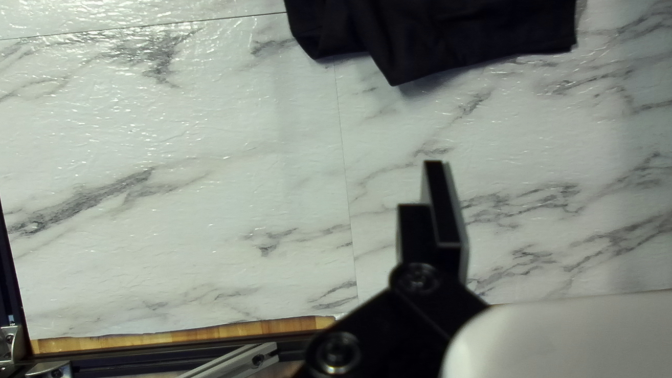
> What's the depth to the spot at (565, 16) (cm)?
43.8 centimetres
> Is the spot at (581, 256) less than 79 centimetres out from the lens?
yep
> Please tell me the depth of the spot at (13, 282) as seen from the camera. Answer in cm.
51.5 centimetres
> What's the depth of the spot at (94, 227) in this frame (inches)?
19.6 inches
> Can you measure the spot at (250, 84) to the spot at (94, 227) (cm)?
19.2 centimetres
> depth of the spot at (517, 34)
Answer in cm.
44.5 centimetres
